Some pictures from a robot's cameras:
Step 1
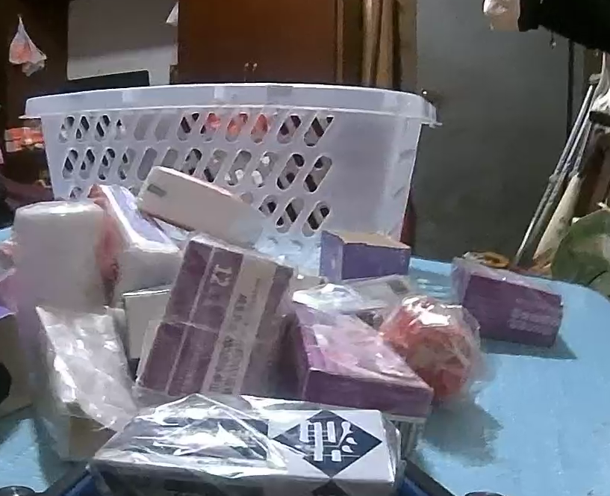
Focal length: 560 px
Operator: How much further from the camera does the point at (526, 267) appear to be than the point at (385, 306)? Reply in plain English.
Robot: Behind the point at (385, 306), at a greater camera distance, sits the point at (526, 267), by 1.54 metres.
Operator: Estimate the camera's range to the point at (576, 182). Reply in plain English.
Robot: Measured from the camera, the point at (576, 182) is 1.64 metres away.
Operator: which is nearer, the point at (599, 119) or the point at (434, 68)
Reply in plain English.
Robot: Between the point at (599, 119) and the point at (434, 68), the one that comes first in depth is the point at (599, 119).
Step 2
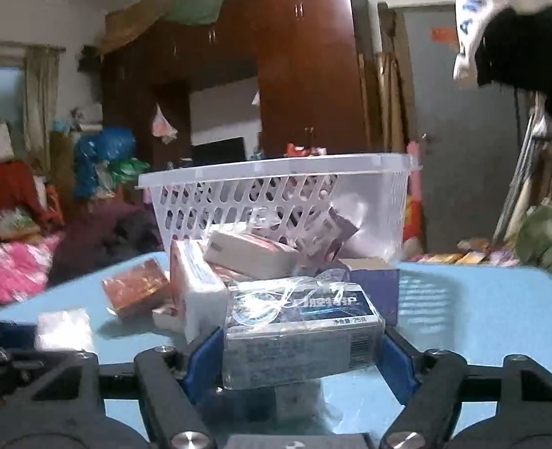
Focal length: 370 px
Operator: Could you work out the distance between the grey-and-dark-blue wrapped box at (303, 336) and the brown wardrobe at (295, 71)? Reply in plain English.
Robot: Straight-line distance, the grey-and-dark-blue wrapped box at (303, 336) to the brown wardrobe at (295, 71): 2.61 metres.
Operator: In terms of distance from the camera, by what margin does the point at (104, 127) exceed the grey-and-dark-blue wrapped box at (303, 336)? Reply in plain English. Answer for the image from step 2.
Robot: Seen from the camera, the point at (104, 127) lies further off than the grey-and-dark-blue wrapped box at (303, 336) by about 3.34 metres.
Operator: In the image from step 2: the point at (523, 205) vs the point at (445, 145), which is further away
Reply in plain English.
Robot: Seen from the camera, of the point at (523, 205) and the point at (445, 145) the further one is the point at (445, 145).
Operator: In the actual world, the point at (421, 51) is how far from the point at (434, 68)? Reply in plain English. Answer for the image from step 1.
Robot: The real-world distance between the point at (421, 51) and the point at (434, 68) is approximately 0.10 metres.
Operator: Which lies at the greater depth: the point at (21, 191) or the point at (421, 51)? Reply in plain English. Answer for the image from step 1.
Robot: Between the point at (21, 191) and the point at (421, 51), the object deeper in the scene is the point at (421, 51).
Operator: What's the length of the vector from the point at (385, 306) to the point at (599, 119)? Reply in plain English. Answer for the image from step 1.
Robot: The actual distance between the point at (385, 306) and the point at (599, 119) is close to 1.31 metres.
